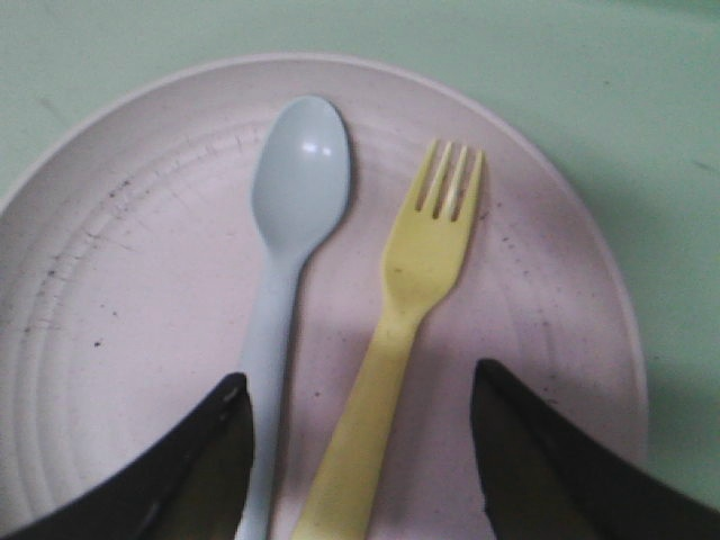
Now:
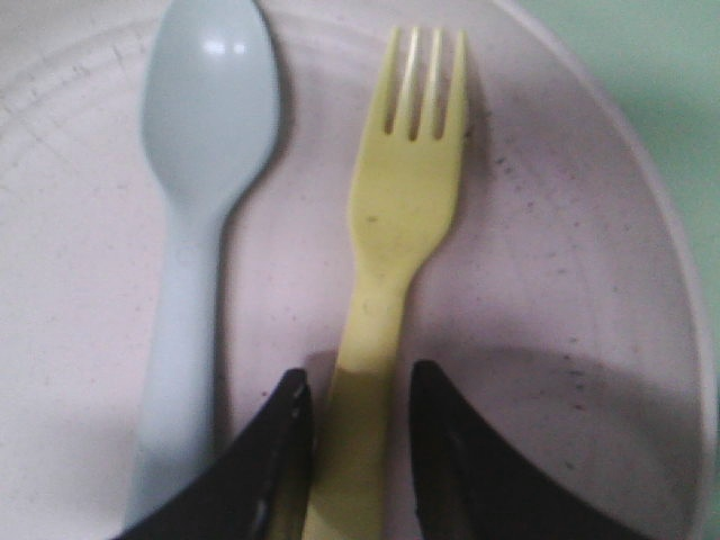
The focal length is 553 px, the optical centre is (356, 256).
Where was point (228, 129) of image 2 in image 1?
[312, 200]
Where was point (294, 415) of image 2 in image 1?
on the gripper
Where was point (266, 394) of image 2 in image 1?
[318, 395]
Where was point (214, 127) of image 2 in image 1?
[302, 198]
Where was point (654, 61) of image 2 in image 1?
[625, 178]
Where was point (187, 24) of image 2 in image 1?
[291, 126]
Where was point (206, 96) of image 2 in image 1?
[299, 176]
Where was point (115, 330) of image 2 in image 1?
[214, 336]
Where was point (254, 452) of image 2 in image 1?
on the gripper
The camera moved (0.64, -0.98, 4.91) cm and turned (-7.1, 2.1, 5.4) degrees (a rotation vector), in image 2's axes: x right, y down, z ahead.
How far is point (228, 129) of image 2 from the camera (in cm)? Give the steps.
In image 1: (312, 200)
Lens distortion: small
Without the rotation = (312, 200) rotated by (7.1, -2.1, -5.4) degrees = (282, 135)
Shift in x = 282 - 228 = 54 px
Pixels from centre = 282 - 356 = -74 px
Depth = (focal length * move right - pixels from centre * move ahead) / shift = (553 * 0.64 - (-74) * 4.91) / 54 = (353.92 - (-363.34)) / 54 = 717.26 / 54 = 13.3 cm
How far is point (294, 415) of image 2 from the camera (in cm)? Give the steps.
In image 1: it moves with the camera, so can't triangulate
Estimated depth: about 9.2 cm
